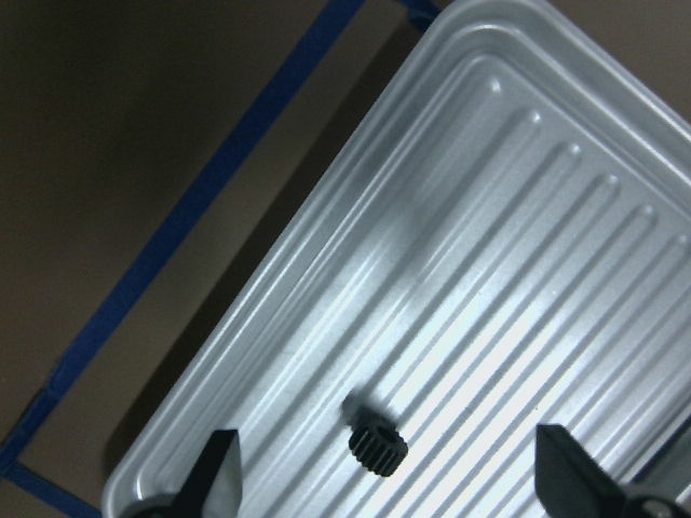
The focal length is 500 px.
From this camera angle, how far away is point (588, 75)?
176mm

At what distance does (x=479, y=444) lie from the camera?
8.16 inches

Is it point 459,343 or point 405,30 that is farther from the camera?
point 459,343

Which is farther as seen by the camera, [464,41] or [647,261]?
[647,261]

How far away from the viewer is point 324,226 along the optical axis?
7.32 inches

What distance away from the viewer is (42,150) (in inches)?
7.03

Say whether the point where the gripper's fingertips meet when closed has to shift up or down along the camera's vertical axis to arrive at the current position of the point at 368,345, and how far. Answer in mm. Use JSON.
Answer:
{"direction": "up", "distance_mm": 24}

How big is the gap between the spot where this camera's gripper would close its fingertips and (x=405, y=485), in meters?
0.064

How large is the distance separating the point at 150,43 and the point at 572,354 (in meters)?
0.196

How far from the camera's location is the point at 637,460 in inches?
8.33

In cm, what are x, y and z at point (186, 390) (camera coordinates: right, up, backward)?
(-6.2, -5.0, -19.2)

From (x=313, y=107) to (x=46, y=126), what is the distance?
94 millimetres

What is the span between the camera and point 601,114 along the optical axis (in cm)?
18.1

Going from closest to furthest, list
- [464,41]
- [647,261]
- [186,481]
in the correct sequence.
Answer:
[186,481], [464,41], [647,261]

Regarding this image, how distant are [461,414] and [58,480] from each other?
16.8 centimetres

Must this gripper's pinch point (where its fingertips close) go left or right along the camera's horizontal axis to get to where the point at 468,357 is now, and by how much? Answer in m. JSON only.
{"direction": "right", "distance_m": 0.036}

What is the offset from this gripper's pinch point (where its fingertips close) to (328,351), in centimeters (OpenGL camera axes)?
(-1.9, 2.1, -3.7)

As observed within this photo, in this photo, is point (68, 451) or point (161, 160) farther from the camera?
point (68, 451)

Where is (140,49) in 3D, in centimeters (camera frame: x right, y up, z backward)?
(-7.1, 7.2, -17.3)

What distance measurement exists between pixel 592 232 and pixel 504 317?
4.6 cm

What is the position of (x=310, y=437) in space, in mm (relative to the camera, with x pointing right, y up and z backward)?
(-15, -73, -204)

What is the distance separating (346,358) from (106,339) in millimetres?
93

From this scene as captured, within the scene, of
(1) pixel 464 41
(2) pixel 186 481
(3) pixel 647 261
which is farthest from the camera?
(3) pixel 647 261

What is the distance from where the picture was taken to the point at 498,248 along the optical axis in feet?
0.624

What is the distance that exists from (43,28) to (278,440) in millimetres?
174

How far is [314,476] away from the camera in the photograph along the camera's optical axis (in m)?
0.208

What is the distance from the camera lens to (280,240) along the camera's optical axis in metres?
0.183
